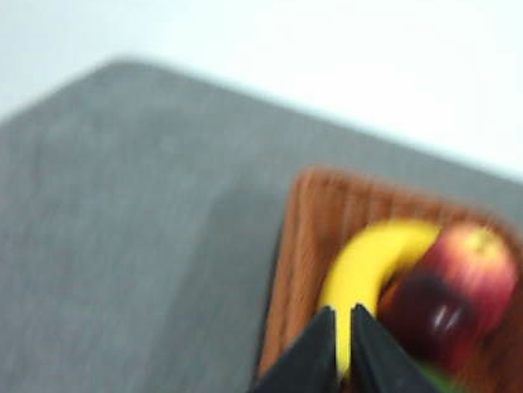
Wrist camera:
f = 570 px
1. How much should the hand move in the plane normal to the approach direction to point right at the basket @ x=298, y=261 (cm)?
It's 2.9 centimetres left and 9.3 centimetres down in the gripper's frame.
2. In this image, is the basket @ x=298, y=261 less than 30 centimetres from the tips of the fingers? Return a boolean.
True
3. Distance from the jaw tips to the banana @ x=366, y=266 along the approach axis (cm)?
Estimated 23.6 centimetres.
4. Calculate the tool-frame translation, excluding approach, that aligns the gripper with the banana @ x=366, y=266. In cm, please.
Move 1.4 centimetres right and 11.5 centimetres down.
